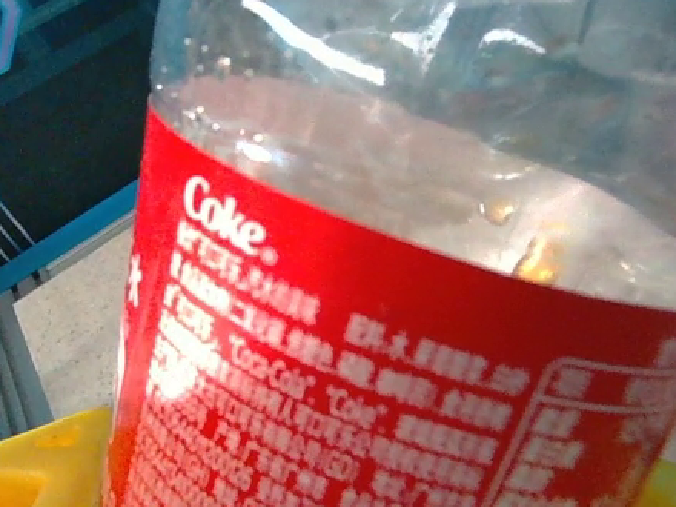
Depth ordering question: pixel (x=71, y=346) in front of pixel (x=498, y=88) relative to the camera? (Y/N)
N

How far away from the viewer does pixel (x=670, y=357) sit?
0.050 m

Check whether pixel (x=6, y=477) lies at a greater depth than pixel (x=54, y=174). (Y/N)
N

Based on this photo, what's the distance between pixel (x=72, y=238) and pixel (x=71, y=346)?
0.205 m

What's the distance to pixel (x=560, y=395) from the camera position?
0.047 m

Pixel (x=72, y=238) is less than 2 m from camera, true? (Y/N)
Y

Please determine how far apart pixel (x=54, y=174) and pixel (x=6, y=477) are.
0.739 m

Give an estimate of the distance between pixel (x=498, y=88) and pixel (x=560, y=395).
0.025 m

